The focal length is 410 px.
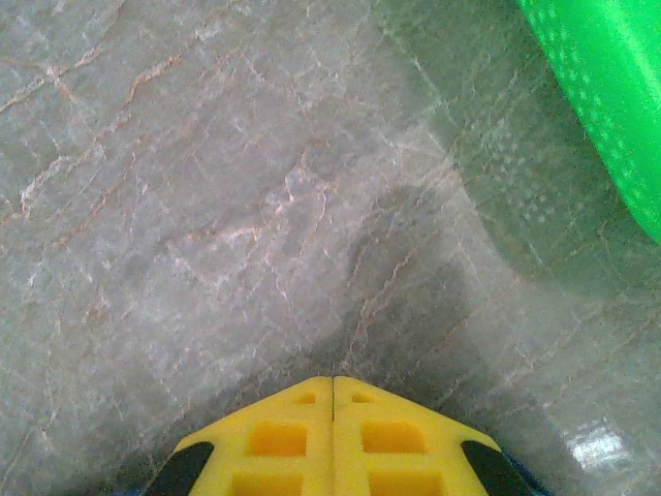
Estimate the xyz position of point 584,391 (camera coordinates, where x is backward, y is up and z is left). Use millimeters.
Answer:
(-165, -60, -103)

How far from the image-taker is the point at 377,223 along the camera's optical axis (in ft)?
0.571

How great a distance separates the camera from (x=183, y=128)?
0.186 meters

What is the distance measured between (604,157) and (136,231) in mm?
200

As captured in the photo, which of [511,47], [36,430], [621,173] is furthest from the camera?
[36,430]

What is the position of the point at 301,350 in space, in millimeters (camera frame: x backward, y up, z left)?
(-184, -48, 15)

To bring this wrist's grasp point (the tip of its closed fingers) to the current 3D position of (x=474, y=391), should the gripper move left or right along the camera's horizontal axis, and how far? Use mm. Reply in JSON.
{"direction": "right", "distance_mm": 60}

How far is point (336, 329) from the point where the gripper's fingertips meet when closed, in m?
0.087

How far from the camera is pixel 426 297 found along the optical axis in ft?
0.567

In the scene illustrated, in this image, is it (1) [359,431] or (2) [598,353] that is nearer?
(1) [359,431]

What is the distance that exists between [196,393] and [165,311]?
4.2cm

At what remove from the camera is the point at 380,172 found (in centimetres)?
17.2

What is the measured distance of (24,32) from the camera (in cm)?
19.7

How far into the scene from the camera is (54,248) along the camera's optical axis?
20.3cm

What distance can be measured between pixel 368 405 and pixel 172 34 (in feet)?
0.608

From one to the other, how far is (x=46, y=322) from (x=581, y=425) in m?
0.257

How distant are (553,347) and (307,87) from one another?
15.1cm

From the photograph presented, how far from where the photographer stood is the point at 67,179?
0.199m

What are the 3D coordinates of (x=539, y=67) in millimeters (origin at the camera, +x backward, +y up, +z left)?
(-159, 70, -81)

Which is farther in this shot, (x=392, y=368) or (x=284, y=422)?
(x=392, y=368)

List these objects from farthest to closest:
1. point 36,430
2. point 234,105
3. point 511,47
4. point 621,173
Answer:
point 36,430
point 234,105
point 511,47
point 621,173

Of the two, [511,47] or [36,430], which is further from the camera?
[36,430]

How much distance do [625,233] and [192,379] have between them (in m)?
0.200

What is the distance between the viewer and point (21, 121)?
201 mm

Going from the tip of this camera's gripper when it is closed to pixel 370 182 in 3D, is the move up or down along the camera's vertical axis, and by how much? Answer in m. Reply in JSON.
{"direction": "up", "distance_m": 0.062}

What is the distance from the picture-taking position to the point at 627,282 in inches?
6.26

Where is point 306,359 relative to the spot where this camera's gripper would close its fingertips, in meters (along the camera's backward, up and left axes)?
(-0.091, -0.017, 0.013)
